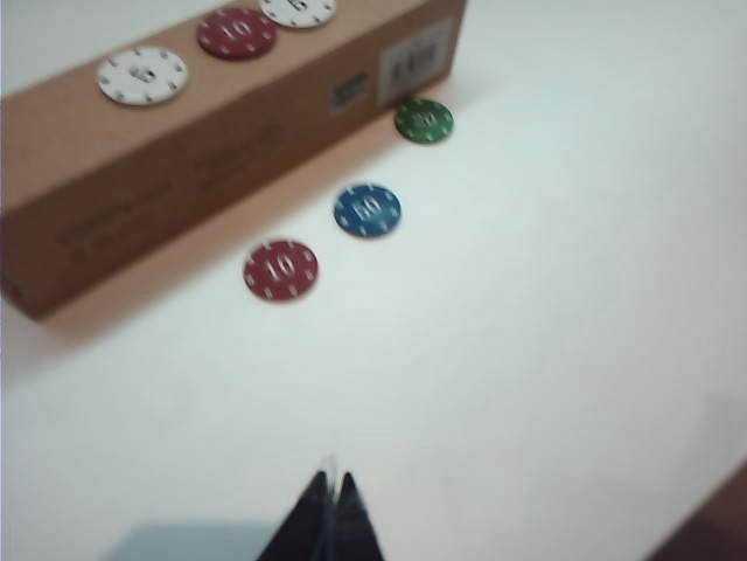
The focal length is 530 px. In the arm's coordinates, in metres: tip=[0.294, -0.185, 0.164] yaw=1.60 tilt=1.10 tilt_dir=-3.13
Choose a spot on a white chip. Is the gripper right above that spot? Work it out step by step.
White chip: at (144, 76)
Spot straight below the gripper: below the image
Gap right in the image ≈ -0.100 m
Gap up in the image ≈ 0.187 m
Image right, in the arm's axes = (cos(yaw), sin(yaw)) = (cos(1.60), sin(1.60)) = (-0.029, 1.000)
Image up, in the arm's axes = (-sin(yaw), cos(yaw)) = (-1.000, -0.029)
Move = gap right × image right + gap up × image up = -0.100 × (-0.029, 1.000) + 0.187 × (-1.000, -0.029) = (-0.184, -0.105) m
New position = tip + move = (0.294, -0.185) + (-0.184, -0.105) = (0.110, -0.290) m
Distance to move = √((-0.184)² + (-0.105)²) = 0.212 m
Lined up (within 0.02 m)? 0.212 ≥ 0.02, so no
